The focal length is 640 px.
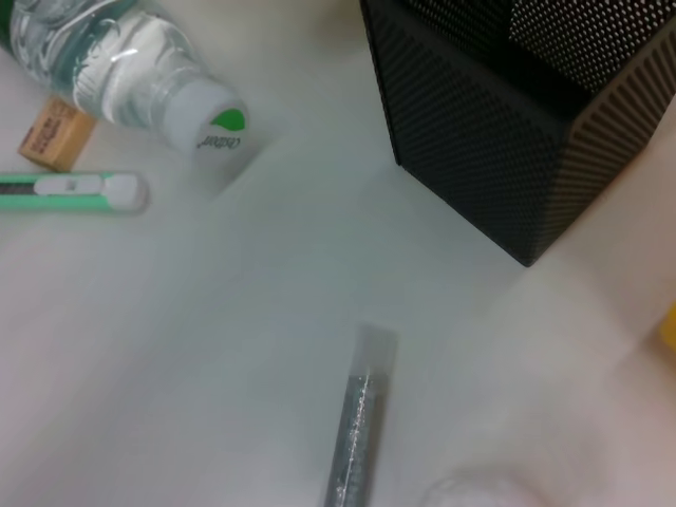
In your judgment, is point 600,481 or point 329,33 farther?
point 329,33

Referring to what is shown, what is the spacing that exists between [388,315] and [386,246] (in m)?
0.03

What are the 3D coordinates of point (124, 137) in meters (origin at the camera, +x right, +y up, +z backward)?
(-0.102, 0.054, -0.298)

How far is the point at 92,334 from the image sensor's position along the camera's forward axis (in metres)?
0.27

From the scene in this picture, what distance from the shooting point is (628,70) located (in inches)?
6.11

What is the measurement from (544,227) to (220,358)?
13.3 centimetres

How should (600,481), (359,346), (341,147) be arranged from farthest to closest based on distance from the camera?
(341,147) > (359,346) > (600,481)

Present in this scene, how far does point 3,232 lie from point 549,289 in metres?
0.24

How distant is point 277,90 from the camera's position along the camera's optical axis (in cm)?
29.3

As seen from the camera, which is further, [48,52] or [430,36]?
[48,52]

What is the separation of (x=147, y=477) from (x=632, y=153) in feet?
0.71

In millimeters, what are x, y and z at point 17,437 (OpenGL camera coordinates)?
(-131, -73, -258)

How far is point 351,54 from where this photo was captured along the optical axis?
0.29 meters

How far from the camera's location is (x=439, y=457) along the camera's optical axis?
228mm

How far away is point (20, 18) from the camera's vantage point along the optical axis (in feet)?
0.86

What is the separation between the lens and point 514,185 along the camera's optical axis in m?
0.20

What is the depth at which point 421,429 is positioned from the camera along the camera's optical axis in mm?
232

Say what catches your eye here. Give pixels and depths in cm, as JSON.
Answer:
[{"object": "green art knife", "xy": [74, 190], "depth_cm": 28.6}, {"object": "eraser", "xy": [49, 131], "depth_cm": 29.8}]
